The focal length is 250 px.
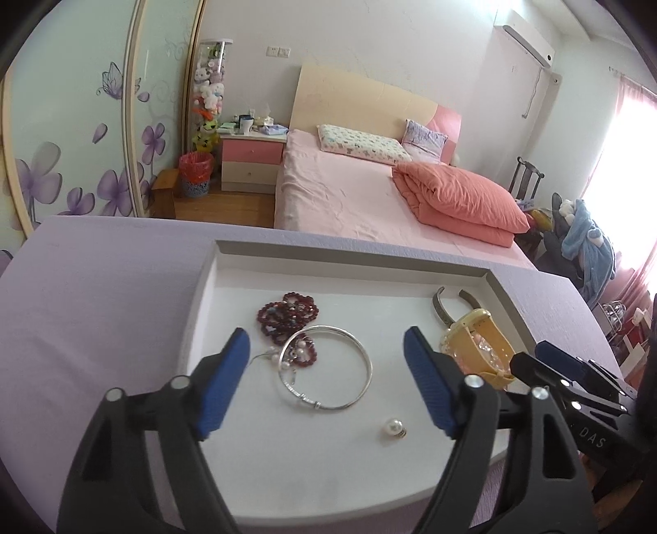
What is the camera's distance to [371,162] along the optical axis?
1556 millimetres

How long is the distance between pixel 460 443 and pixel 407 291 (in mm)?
218

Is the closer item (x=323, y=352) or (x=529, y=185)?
(x=323, y=352)

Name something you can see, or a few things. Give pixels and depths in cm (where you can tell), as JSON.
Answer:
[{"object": "white tray", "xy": [230, 263], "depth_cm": 21.6}, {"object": "silver bangle", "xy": [328, 367]}]

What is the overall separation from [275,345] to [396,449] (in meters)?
0.119

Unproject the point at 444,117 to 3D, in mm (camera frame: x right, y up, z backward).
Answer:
(1033, 1336, -1768)

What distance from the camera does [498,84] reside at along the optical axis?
5.078ft

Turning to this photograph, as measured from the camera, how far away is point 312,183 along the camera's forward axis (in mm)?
1125

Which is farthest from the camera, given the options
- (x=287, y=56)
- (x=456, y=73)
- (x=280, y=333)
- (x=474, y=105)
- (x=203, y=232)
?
(x=474, y=105)

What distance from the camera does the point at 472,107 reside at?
1739 millimetres

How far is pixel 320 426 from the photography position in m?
0.143

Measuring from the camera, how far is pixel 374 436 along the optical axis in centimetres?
14.4

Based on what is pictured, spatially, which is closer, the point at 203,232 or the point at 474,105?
the point at 203,232

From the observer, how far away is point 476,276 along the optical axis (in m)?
0.284

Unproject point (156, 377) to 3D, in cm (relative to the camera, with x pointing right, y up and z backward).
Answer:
(-12.1, -7.7, -13.6)

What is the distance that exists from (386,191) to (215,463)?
1326 millimetres

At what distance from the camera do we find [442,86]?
1.613m

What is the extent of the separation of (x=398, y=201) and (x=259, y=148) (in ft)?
3.361
